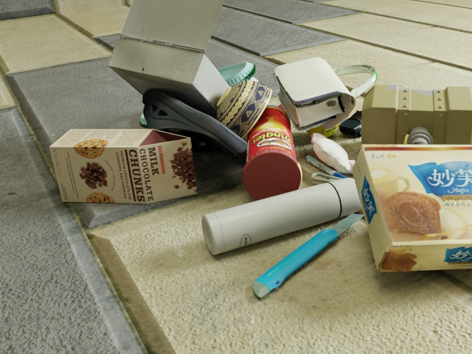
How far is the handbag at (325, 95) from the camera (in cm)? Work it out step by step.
Opposite edges: (274, 77), (377, 77)
Real size parallel to the image plane ≈ 18.1 cm
Size in pixels = 377 − 274 = 103 px
Focal length ≈ 530 px
Depth = focal length × real size ÷ size in pixels = 530 × 18.1 ÷ 103 = 93.1 cm
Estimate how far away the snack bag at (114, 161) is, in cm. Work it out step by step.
Opposite edges: (52, 164), (194, 164)
Real size parallel to the image plane ≈ 21.8 cm
Size in pixels = 194 − 52 = 142 px
Depth = focal length × real size ÷ size in pixels = 530 × 21.8 ÷ 142 = 81.4 cm
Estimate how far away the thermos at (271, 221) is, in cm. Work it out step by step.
Opposite edges: (203, 236), (357, 192)
Real size parallel to the image plane ≈ 21.4 cm
Size in pixels = √((357 − 203)² + (236 − 192)²) = 160 px
Depth = focal length × real size ÷ size in pixels = 530 × 21.4 ÷ 160 = 70.9 cm
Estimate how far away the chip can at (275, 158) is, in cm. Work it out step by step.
Opposite edges: (268, 105), (288, 192)
Real size parallel to the image plane ≈ 14.5 cm
Size in pixels = √((288 − 268)² + (192 − 105)²) = 89 px
Depth = focal length × real size ÷ size in pixels = 530 × 14.5 ÷ 89 = 86.3 cm
